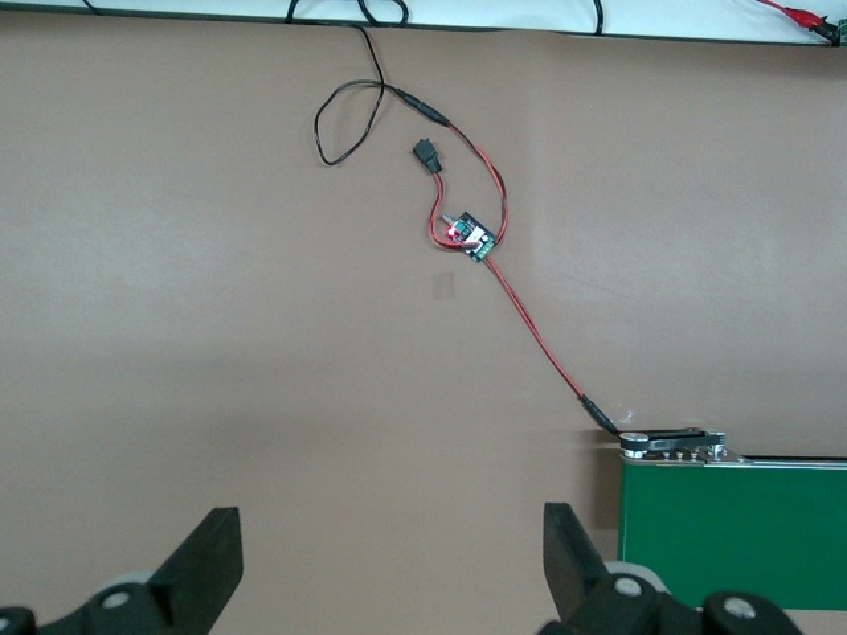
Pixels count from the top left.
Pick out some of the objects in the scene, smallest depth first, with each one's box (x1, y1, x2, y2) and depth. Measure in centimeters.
1. green box: [619, 458, 847, 610], 52.3 cm
2. black connector: [413, 139, 442, 173], 56.2 cm
3. black connector: [394, 87, 450, 127], 56.5 cm
4. small circuit board: [446, 212, 495, 262], 56.7 cm
5. black connector: [578, 394, 619, 437], 58.1 cm

